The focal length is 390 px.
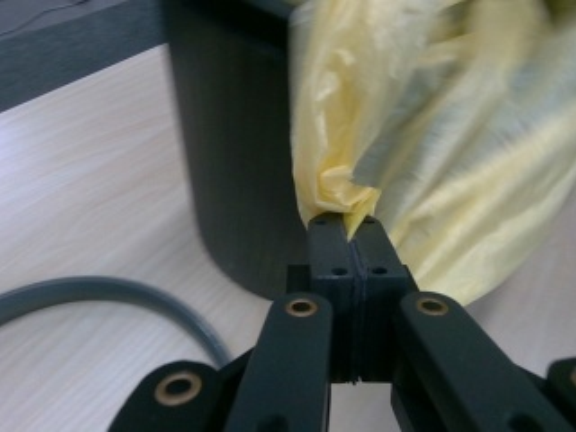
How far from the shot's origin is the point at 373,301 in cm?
8.0

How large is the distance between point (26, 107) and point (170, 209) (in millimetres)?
199

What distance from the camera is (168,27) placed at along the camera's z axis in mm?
196

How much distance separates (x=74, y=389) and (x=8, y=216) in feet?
0.547

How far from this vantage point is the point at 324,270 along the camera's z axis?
8.2cm

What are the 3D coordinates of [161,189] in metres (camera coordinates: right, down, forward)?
(-0.125, -0.026, 0.394)

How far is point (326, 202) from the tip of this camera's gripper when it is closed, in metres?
0.014

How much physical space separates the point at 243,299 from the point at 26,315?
0.552ft

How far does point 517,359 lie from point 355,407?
6.69 inches

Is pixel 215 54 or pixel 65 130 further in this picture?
pixel 65 130

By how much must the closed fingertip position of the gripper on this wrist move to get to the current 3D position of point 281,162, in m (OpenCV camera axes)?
(-0.019, -0.036, 0.097)

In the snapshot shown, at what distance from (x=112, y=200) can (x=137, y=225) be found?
0.037 meters

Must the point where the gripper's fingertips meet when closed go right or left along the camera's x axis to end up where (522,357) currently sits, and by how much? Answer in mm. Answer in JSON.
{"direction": "right", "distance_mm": 209}

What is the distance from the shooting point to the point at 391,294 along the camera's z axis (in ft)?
0.261

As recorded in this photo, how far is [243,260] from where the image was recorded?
0.311m

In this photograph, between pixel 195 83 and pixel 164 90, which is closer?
pixel 195 83

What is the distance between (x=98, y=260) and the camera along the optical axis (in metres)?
0.346

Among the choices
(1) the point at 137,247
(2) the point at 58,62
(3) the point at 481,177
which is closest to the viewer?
(3) the point at 481,177

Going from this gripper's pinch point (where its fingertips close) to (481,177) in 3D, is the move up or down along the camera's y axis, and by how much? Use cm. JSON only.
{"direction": "up", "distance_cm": 2.2}

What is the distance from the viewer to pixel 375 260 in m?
0.087

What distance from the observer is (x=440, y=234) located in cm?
14.2

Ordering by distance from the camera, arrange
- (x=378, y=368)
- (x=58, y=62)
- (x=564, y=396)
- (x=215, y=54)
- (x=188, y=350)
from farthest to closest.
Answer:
1. (x=58, y=62)
2. (x=188, y=350)
3. (x=215, y=54)
4. (x=378, y=368)
5. (x=564, y=396)

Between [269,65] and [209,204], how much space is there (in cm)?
13.8

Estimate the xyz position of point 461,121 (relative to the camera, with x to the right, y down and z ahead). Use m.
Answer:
(0.063, -0.034, 0.138)

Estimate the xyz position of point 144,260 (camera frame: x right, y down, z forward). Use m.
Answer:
(-0.126, 0.039, 0.353)

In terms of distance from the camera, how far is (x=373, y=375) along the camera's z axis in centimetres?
8.3

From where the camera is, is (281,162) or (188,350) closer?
(281,162)
